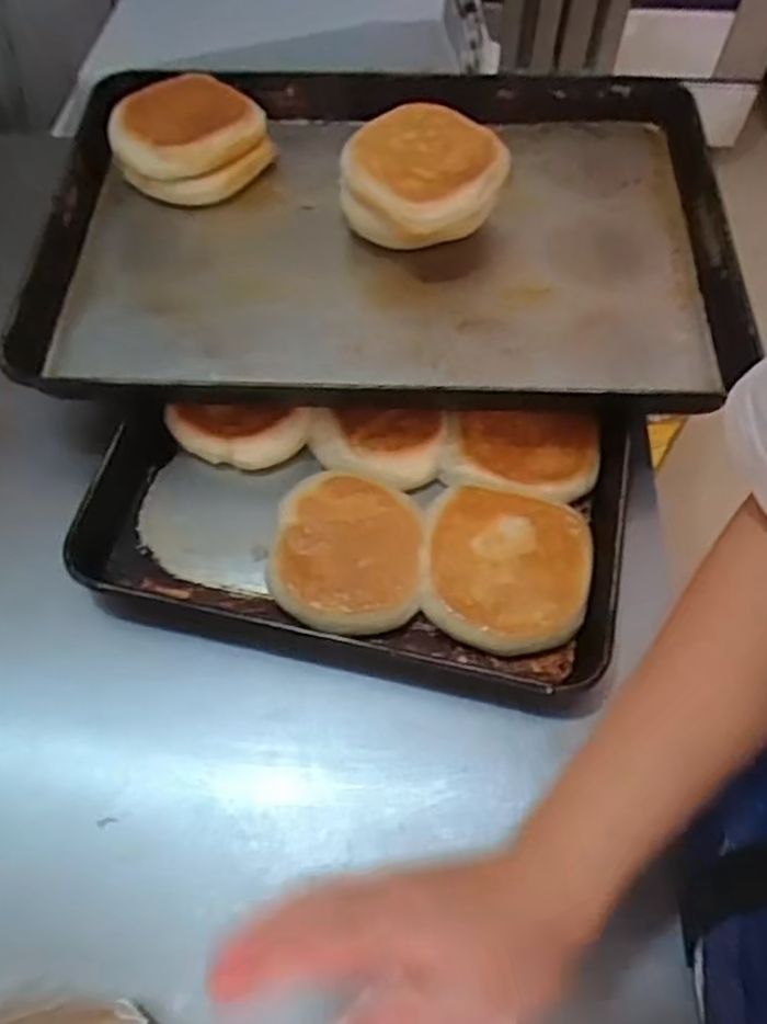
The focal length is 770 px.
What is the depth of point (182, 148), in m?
0.73
